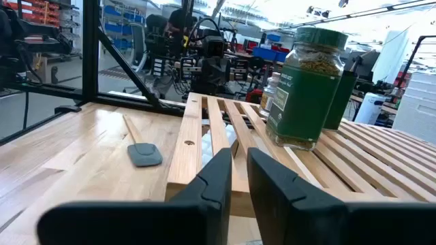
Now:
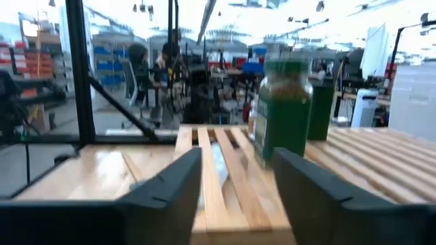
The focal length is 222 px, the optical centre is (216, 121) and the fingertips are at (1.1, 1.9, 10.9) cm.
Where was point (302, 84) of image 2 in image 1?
[333, 61]
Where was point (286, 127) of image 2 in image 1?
[308, 103]
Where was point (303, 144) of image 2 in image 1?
[320, 126]
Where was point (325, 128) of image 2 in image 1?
[339, 117]
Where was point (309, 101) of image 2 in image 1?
[337, 79]
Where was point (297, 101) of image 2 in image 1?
[325, 77]
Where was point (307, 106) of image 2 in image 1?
[334, 85]
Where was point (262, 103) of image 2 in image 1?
[285, 76]
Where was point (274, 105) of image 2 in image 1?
[300, 78]
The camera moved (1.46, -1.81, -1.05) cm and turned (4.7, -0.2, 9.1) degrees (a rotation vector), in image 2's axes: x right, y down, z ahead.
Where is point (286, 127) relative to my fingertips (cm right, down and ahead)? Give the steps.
In image 1: (308, 103)
Lens distortion: small
Without the rotation = (308, 103) rotated by (-4.7, 0.2, -9.1) degrees = (306, 107)
Shift in x = 306 - 286 = 20 px
Pixels from centre = 306 - 216 = 90 px
Depth = (focal length · move right - pixels from centre · move ahead) / shift = (222 · 1.46 - 90 · (-1.05)) / 20 = (324.12 - (-94.5)) / 20 = 418.62 / 20 = 20.9 cm
Right of the camera = (x - centre x) · depth / focal length = (286 - 216) · 20.9 / 222 = 6.6 cm
Down from the camera = (y - centre y) · depth / focal length = (127 - 121) · 20.9 / 222 = 0.6 cm
Offset = (right, down, depth) - fingertips = (6.6, 0.6, 20.9) - (1.1, 1.9, 10.9) = (5.5, -1.3, 10.0) cm
Would closing now pinch that exact spot? no
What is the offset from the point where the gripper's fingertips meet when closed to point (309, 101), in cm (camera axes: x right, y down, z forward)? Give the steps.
In image 1: (337, 79)
Lens distortion: small
Without the rotation = (337, 79) rotated by (-4.7, 0.2, -9.1) degrees = (329, 79)
Shift in y = 79 - 101 = -22 px
Pixels from centre = 79 - 121 = -42 px
Depth = (focal length · move down - pixels from centre · move ahead) / shift = (222 · (-1.81) - (-42) · (-1.05)) / (-22) = (-401.82 - 44.1) / (-22) = -445.92 / (-22) = 20.3 cm
Right of the camera = (x - centre x) · depth / focal length = (309 - 216) · 20.3 / 222 = 8.5 cm
Down from the camera = (y - centre y) · depth / focal length = (101 - 121) · 20.3 / 222 = -1.8 cm
Offset = (right, down, depth) - fingertips = (8.5, -1.8, 20.3) - (1.1, 1.9, 10.9) = (7.4, -3.7, 9.4) cm
Would closing now pinch that exact spot? no
